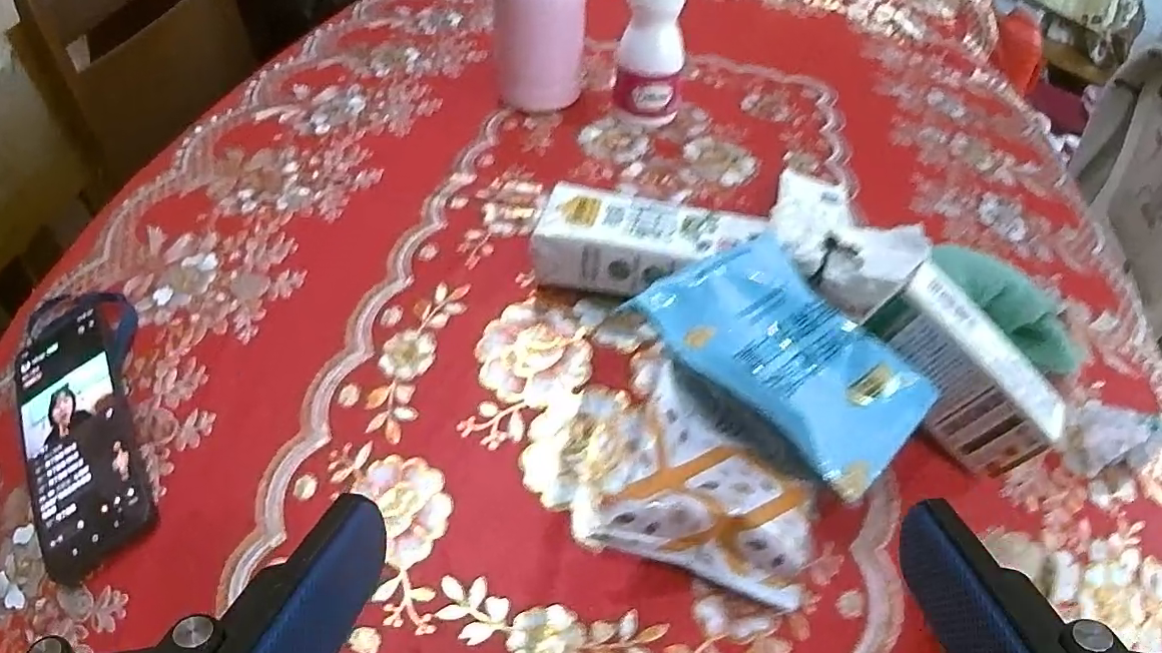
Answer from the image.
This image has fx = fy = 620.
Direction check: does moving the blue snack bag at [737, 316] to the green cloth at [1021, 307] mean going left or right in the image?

right

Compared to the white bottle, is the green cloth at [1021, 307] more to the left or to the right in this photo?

right

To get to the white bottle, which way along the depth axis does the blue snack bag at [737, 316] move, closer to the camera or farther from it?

farther

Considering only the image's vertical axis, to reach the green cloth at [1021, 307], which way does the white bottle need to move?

down

